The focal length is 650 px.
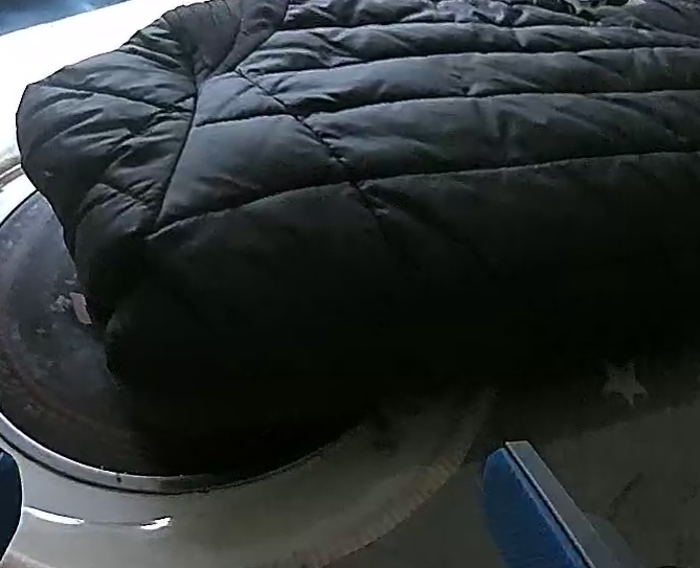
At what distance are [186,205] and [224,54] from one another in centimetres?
14.7

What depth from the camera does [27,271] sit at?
36.5cm

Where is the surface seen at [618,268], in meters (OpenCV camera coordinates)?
(0.131, -0.007, 0.294)

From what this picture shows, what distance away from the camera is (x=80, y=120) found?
0.287m

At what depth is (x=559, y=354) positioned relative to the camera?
0.314 meters

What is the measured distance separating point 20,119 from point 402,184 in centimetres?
21.0

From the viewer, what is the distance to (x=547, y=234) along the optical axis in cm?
27.9

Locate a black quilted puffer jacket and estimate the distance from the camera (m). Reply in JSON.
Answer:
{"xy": [445, 171], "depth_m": 0.281}

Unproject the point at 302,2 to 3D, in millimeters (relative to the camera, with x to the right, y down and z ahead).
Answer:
(-27, -186, 398)

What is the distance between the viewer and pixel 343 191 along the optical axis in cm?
26.3

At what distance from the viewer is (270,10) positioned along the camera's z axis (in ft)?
1.254

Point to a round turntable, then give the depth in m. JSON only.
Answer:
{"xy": [17, 338], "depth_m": 0.329}

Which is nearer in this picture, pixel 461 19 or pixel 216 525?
pixel 216 525

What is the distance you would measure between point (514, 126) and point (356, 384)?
14.5cm

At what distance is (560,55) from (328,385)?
25.0 cm

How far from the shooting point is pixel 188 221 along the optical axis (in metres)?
0.246

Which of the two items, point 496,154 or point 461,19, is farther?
point 461,19

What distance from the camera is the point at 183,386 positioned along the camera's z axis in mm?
250
